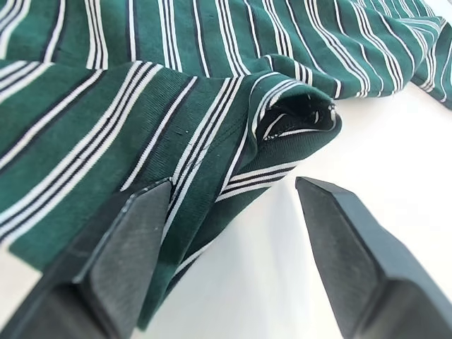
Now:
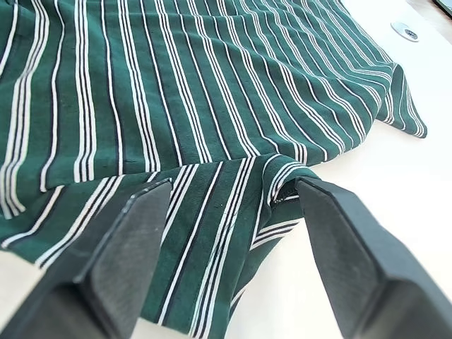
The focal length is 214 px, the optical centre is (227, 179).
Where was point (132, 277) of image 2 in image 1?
on the gripper
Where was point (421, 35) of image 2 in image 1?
out of view
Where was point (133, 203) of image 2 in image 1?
on the gripper
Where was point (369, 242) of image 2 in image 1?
on the gripper
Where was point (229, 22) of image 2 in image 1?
out of view
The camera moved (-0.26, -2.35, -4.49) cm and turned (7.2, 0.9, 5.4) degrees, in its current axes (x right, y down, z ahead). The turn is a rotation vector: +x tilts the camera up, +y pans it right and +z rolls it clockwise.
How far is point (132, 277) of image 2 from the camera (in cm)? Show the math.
Match in image 1: it moves with the camera, so can't triangulate
Estimated depth ≈ 6.6 cm
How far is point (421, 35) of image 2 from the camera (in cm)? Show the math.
Match in image 1: out of view, so can't triangulate
Estimated depth ≈ 40.1 cm
